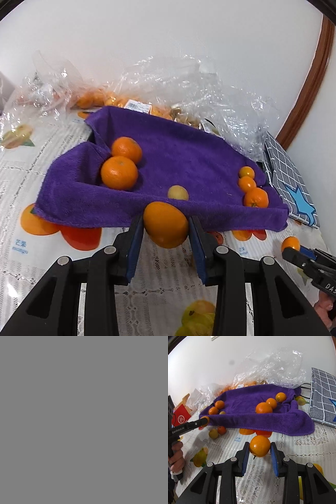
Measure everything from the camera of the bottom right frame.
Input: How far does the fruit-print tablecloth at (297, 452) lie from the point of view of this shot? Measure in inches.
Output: That's 4.5 in.
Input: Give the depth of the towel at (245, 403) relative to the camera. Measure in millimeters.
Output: Roughly 293 mm.
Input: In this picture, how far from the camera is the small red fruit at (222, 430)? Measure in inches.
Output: Looks like 7.8 in.
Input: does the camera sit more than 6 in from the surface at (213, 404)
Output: Yes.
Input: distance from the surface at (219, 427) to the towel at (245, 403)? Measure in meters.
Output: Estimated: 0.137 m.
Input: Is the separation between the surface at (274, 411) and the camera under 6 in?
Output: No.
